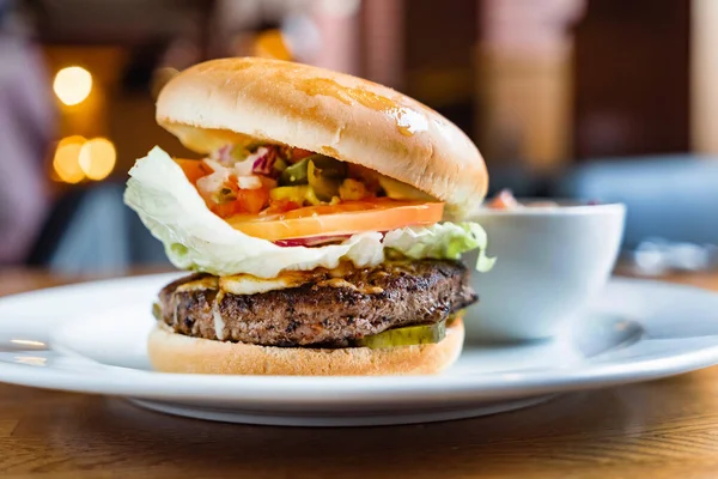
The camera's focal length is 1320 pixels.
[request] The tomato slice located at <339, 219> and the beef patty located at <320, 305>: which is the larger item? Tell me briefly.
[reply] my pick is the beef patty
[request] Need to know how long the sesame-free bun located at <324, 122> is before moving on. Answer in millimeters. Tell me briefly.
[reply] 111 mm.
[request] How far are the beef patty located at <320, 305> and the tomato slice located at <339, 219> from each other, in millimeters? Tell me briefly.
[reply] My estimate is 32 mm.
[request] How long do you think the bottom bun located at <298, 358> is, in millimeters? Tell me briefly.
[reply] I'd say 104 mm.
